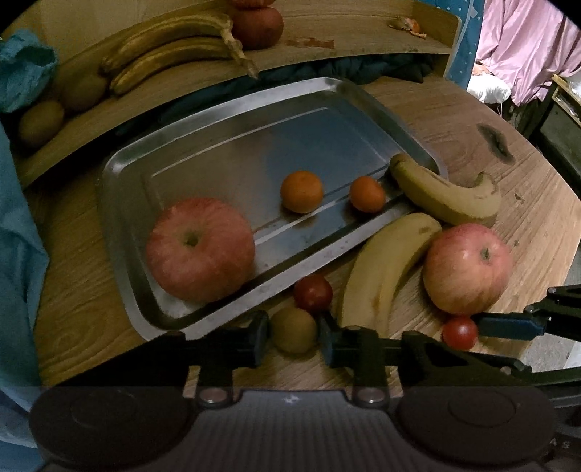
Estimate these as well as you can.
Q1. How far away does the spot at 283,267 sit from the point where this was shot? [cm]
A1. The camera is 18.5 cm from the spot at 283,267.

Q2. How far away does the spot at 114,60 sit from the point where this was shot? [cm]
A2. The camera is 17.1 cm from the spot at 114,60.

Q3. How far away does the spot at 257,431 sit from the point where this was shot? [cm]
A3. The camera is 4.5 cm from the spot at 257,431.

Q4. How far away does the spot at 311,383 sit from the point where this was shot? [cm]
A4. The camera is 14.9 cm from the spot at 311,383.

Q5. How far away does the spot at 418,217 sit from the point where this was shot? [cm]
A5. The camera is 17.5 cm from the spot at 418,217.

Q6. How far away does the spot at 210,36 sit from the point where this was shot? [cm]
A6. The camera is 20.9 cm from the spot at 210,36.

